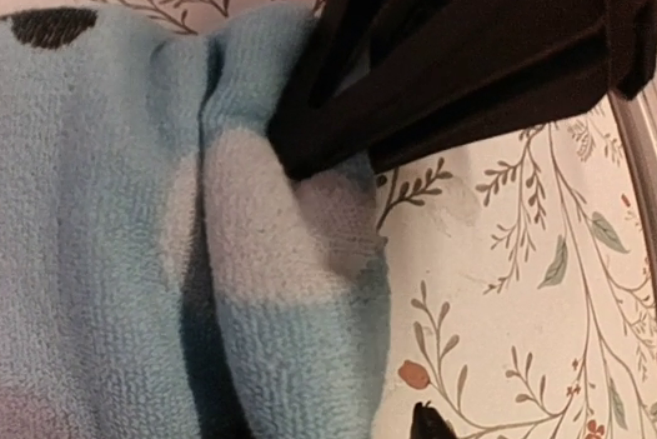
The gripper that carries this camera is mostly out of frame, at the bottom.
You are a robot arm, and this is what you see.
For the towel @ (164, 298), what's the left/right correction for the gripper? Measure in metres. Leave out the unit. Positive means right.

-0.036

